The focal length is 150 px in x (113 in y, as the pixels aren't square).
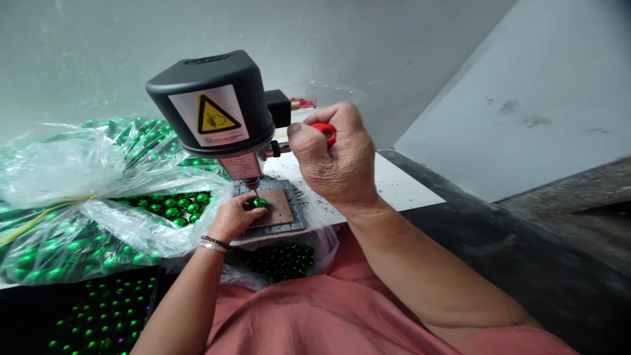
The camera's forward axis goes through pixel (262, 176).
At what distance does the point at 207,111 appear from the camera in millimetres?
97

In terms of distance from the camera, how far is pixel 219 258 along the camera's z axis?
23.1 centimetres

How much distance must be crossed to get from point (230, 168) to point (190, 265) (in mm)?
193

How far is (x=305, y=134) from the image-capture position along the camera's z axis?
0.357ft

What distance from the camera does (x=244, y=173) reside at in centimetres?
19.7

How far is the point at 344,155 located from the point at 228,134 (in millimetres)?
89

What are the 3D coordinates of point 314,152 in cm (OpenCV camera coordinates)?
(3.7, -2.3, 10.9)

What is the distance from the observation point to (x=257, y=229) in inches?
12.58

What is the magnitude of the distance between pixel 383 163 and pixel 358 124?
428mm

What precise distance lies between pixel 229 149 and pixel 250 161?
0.185 ft

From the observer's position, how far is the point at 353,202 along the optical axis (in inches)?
5.11

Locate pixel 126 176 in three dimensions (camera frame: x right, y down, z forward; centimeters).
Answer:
(-31.5, -0.2, 35.4)

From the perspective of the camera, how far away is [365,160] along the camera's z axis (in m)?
0.114

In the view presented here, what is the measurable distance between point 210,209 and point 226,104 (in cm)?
29.1

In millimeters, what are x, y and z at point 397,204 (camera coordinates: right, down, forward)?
(305, 82, 350)

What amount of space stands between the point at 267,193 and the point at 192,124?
291 millimetres

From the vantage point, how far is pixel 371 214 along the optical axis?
13.2cm

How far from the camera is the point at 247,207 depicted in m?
0.331
